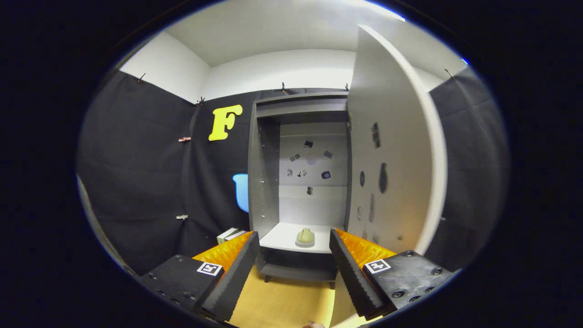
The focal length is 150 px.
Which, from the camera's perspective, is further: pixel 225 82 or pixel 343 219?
pixel 225 82

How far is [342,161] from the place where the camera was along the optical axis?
72.4 centimetres

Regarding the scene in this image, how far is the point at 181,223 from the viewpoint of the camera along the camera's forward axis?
31.97 inches

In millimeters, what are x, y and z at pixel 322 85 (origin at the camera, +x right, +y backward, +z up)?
(214, -1021, 784)

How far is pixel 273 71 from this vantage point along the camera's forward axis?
110.0 cm

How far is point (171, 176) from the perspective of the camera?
0.798m

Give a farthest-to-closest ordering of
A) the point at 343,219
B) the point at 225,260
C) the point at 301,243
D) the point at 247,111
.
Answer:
1. the point at 247,111
2. the point at 343,219
3. the point at 301,243
4. the point at 225,260

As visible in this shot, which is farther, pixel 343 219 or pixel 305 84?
pixel 305 84

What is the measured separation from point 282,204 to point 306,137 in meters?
0.427

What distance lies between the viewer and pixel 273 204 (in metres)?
0.706

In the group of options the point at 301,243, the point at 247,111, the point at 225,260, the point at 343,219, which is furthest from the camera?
the point at 247,111

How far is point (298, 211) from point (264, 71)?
1.415 metres

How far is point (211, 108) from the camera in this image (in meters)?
1.029

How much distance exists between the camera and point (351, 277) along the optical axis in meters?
0.070

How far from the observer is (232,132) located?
0.972m

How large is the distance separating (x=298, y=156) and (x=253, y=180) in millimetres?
317

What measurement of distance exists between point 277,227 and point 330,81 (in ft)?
4.176

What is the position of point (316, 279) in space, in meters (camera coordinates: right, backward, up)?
(0.090, -0.473, -0.541)

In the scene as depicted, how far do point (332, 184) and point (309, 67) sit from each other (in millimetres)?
1216

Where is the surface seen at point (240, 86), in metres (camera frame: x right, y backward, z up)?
(-0.522, -1.133, 0.908)

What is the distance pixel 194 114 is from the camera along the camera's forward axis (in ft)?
3.261

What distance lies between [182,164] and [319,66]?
151.5cm

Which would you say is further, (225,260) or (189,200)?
(189,200)
